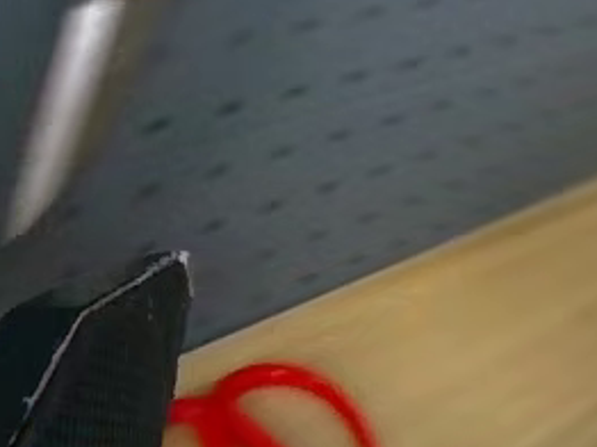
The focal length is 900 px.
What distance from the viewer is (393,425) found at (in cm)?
33.0

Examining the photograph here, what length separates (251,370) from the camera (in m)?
0.34

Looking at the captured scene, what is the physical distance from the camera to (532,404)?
341mm

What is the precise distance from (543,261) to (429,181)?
0.211 ft

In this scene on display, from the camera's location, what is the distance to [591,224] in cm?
41.7

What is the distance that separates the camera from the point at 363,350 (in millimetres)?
352

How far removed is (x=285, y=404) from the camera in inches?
13.10

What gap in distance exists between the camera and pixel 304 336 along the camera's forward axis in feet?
1.16

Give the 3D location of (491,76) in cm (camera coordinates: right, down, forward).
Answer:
(8.0, -6.1, 36.7)

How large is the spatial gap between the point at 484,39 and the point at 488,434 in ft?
0.50

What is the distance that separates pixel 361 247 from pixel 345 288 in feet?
0.09

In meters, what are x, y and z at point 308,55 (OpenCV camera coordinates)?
(0.004, -0.057, 0.303)

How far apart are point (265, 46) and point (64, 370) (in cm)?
22.6

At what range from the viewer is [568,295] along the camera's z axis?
0.38 metres

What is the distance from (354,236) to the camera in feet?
1.26

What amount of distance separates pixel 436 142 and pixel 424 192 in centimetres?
2.7

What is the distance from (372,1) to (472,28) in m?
0.06

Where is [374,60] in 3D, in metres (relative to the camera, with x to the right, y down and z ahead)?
(0.028, -0.059, 0.322)
